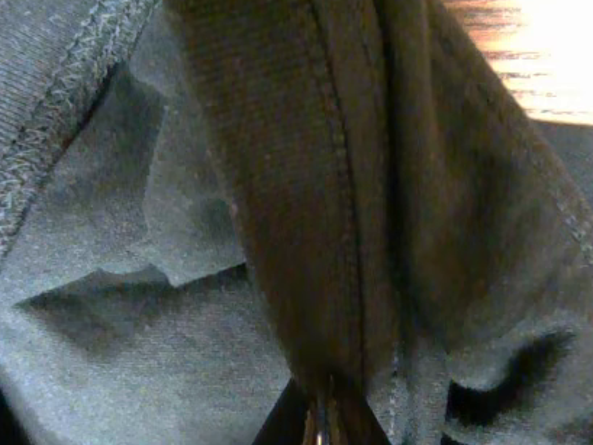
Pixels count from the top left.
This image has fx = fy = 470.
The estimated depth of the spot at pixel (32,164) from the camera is 0.093 metres.
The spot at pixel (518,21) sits 0.099 metres from the camera.
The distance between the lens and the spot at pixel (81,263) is 0.100 metres.
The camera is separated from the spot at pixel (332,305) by 0.082 metres.
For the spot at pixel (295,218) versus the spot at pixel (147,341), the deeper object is the spot at pixel (147,341).
